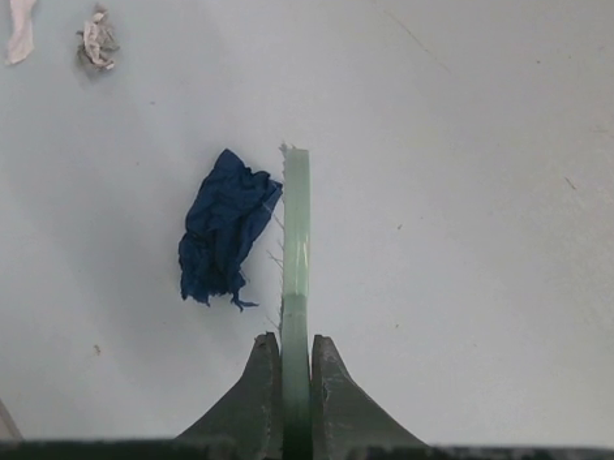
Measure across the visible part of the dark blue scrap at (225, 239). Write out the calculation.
True span ≈ 10.0 cm
Endpoints: (212, 295), (243, 164)
Span in the image = √((243 − 212)² + (295 − 164)²) = 135 px
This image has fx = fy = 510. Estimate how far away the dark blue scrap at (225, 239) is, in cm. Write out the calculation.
Depth = focal length × true span / span in the image = 510 × 10.0 / 135 = 37.8 cm
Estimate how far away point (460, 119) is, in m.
0.353
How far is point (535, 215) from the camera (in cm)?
34.9
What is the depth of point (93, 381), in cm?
41.8
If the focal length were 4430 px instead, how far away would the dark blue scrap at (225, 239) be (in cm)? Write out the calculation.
Depth = focal length × true span / span in the image = 4430 × 10.0 / 135 = 328.1 cm
